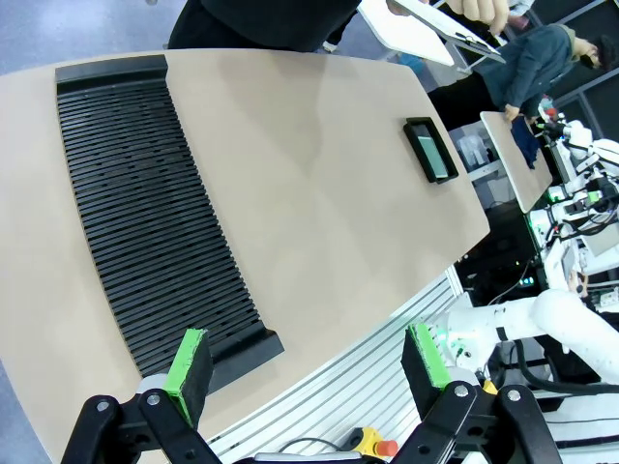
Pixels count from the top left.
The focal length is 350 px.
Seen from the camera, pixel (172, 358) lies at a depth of 38 cm.
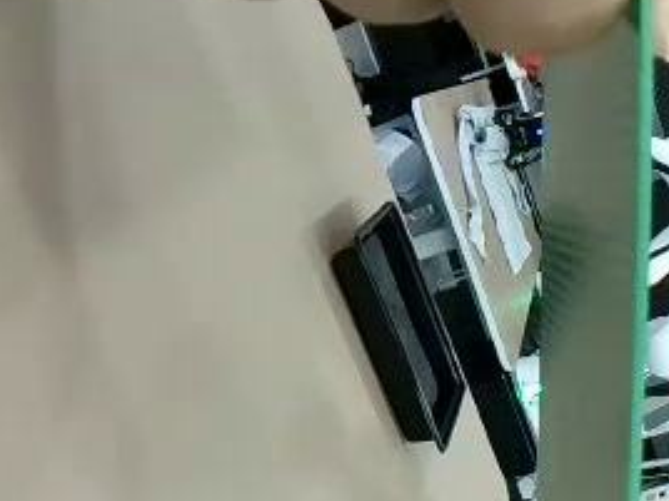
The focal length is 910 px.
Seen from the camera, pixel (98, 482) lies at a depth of 35 cm.
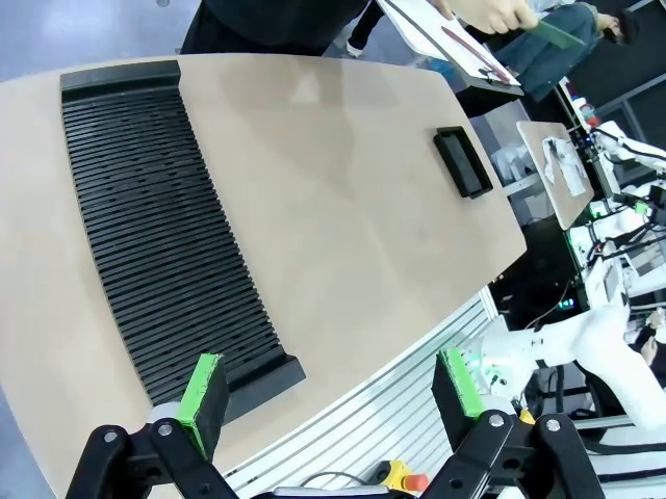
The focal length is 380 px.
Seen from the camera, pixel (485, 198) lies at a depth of 94 cm.
